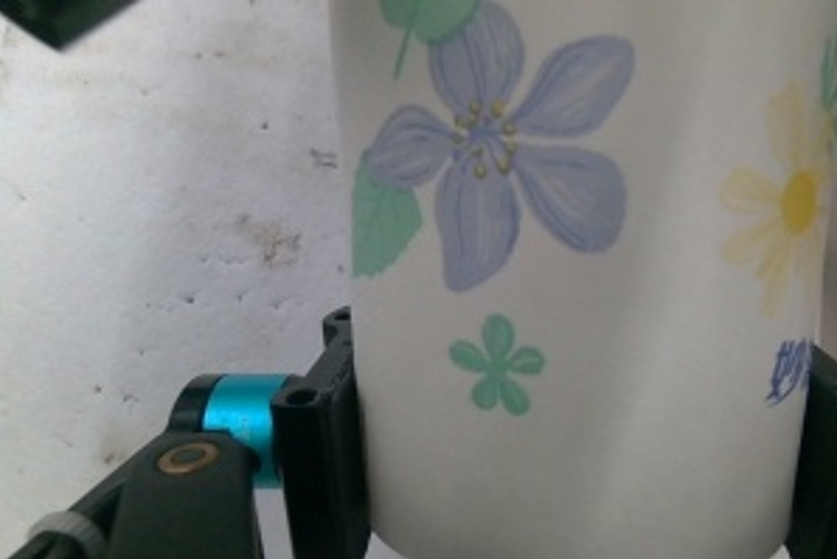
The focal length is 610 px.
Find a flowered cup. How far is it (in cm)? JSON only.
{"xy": [585, 139], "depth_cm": 4.6}
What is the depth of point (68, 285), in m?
0.182
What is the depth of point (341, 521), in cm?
6.5
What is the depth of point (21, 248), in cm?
18.1
